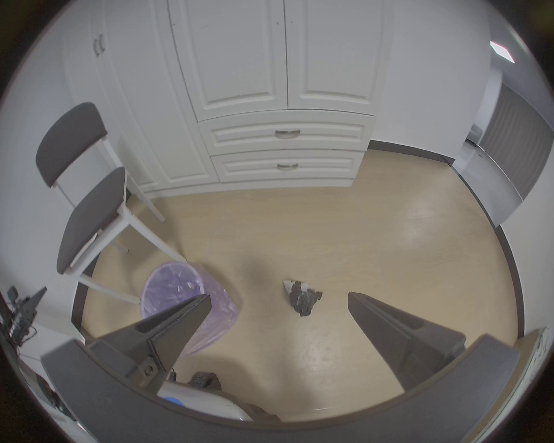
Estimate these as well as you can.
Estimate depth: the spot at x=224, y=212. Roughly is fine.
About 32 inches.
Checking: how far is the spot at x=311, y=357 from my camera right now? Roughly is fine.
Estimated at 16 inches.
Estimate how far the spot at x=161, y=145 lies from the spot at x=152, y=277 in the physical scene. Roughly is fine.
It's about 26 inches.
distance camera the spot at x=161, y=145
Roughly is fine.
I'd say 24 inches.
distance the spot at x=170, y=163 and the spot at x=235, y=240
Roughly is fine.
23 inches or so.
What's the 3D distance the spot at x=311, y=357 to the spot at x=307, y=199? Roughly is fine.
Roughly 29 inches in a straight line.
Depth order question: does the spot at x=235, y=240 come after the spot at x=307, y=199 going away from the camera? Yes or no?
No.
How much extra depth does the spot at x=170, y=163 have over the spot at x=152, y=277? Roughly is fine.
Something like 14 inches.
